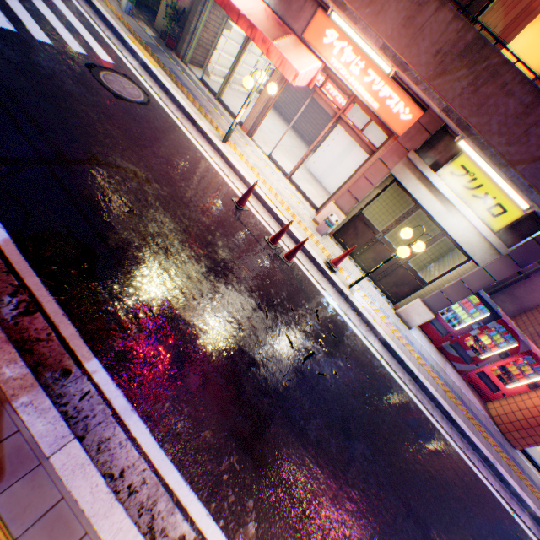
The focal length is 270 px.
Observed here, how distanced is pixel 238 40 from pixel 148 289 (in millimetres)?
12096

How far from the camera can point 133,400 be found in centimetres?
317

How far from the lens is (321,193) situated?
37.1 feet

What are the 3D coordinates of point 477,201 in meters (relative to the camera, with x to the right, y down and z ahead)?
(5.19, -1.72, 6.77)

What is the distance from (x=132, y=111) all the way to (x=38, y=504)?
7561mm

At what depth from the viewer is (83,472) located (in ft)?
7.97

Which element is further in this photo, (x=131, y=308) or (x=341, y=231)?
(x=341, y=231)

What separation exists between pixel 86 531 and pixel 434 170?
9.04 meters

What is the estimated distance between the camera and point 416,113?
691 cm

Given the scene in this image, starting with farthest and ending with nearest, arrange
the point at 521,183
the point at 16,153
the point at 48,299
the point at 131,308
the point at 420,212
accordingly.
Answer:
the point at 420,212 > the point at 521,183 > the point at 16,153 > the point at 131,308 > the point at 48,299

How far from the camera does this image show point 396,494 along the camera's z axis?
4688 millimetres

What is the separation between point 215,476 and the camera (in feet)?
10.5

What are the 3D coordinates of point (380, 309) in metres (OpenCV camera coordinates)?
(3.37, 1.19, 8.20)

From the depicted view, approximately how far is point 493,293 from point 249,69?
46.8 ft

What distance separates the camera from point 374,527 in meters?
4.06

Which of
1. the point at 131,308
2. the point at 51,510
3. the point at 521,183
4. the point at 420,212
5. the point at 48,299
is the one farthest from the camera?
the point at 420,212

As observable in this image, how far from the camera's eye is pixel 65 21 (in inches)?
289

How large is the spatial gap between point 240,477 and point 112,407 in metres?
1.78

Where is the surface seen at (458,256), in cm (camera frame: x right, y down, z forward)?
(622, -43, 891)

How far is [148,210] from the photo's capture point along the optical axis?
16.7ft

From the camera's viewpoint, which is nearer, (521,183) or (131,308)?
(131,308)

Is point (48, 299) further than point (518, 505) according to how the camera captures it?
No

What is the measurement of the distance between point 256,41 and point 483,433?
1273 cm
